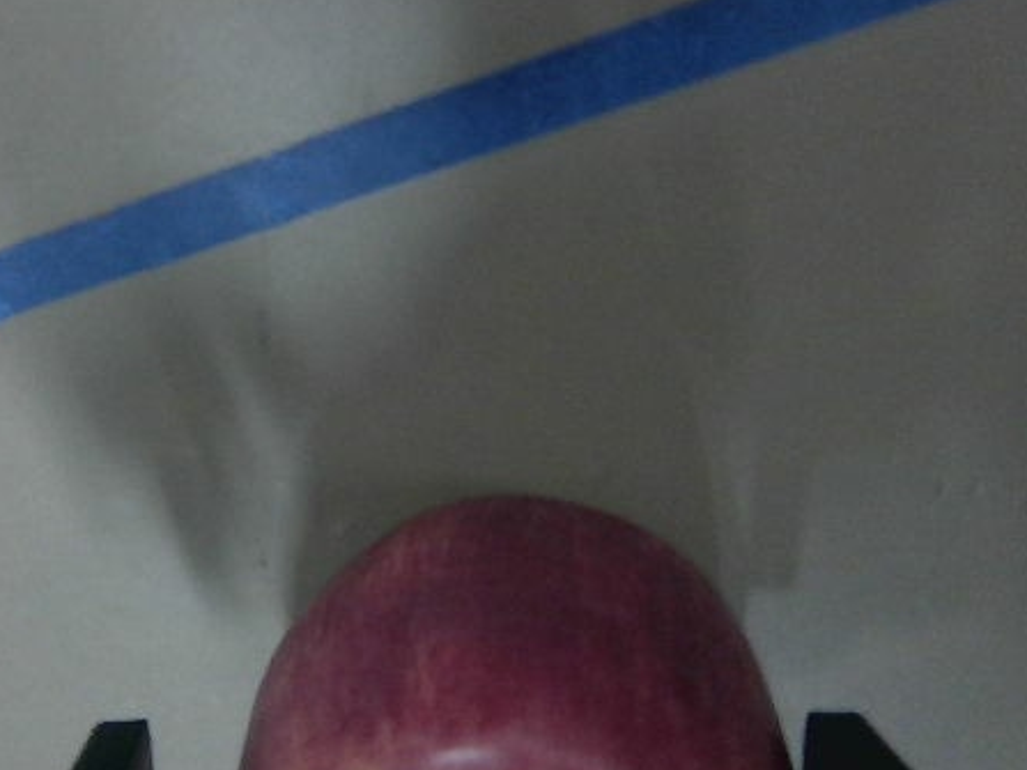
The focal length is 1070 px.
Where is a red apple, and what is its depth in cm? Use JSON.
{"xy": [515, 711], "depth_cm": 12.7}
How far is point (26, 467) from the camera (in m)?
0.17
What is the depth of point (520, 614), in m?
0.14
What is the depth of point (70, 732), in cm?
18.5
